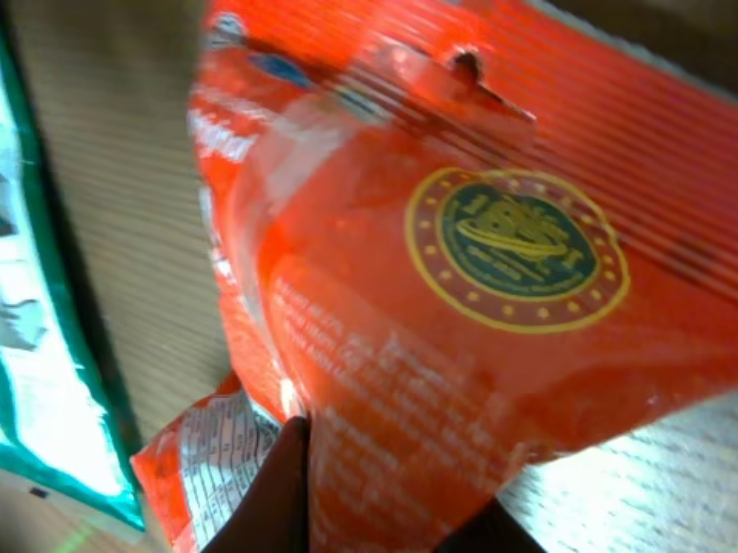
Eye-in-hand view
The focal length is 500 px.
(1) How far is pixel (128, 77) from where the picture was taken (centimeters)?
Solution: 14.0 centimeters
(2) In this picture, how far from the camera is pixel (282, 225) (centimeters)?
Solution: 7.0 centimeters
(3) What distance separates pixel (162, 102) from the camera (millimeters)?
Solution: 137 millimeters
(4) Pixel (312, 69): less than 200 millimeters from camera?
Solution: Yes
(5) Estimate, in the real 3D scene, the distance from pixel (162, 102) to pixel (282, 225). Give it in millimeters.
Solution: 91 millimeters
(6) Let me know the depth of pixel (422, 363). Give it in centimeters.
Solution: 6.0 centimeters
